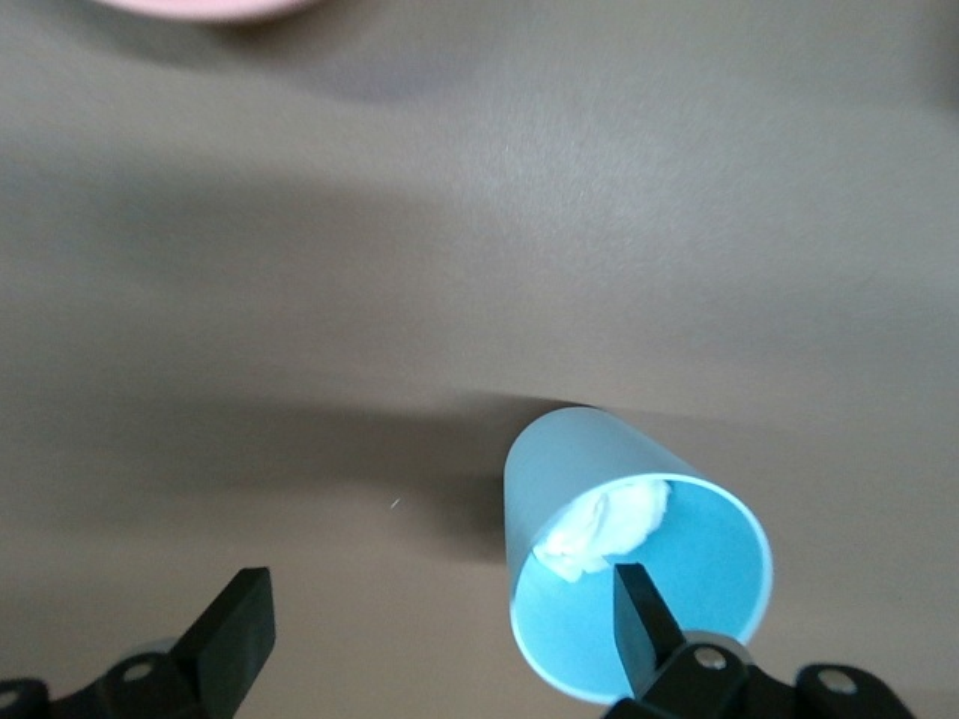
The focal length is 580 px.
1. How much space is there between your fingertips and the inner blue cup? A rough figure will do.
Around 4 inches
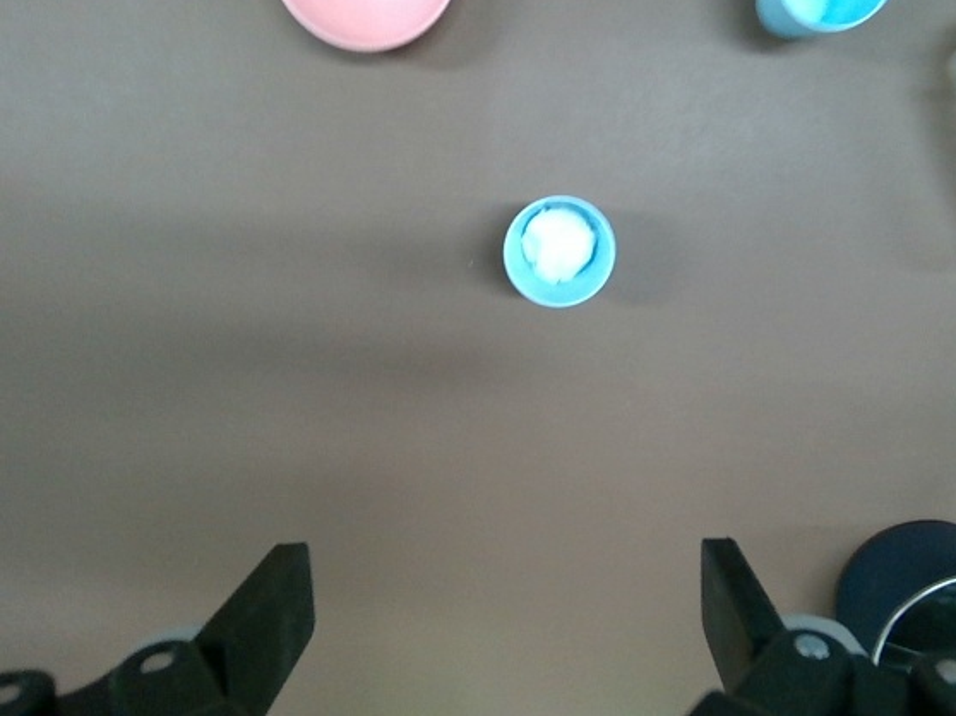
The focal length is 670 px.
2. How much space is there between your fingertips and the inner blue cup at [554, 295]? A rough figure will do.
Around 14 inches
